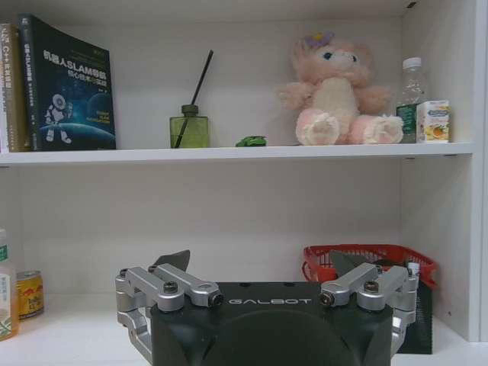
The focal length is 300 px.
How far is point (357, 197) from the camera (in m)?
0.738
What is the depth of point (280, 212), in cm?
74.1
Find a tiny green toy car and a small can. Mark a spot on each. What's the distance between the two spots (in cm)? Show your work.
Tiny green toy car: at (249, 141), depth ~ 53.6 cm
Small can: at (29, 280), depth ~ 62.3 cm
Gap across the image ~ 53.6 cm
Depth gap = 62.3 - 53.6 = 8.7 cm
Total distance = sqrt(gap across the image**2 + depth gap**2) = sqrt(53.6**2 + 8.7**2) = 54.3 cm
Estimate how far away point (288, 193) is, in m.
0.738
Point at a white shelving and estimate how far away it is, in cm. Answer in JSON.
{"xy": [450, 150], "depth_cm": 49.6}
